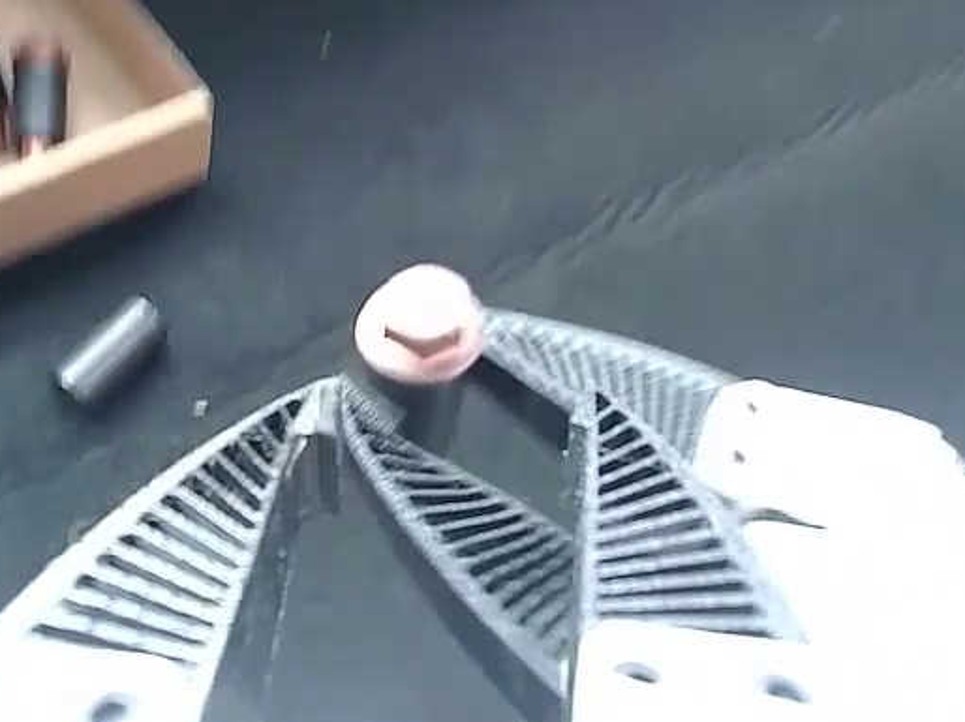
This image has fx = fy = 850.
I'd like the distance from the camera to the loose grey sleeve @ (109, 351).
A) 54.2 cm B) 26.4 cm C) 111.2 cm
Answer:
B
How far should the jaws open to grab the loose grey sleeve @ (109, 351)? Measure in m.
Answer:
0.018 m
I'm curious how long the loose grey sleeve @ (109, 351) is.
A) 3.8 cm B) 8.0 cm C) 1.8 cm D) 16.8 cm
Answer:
A
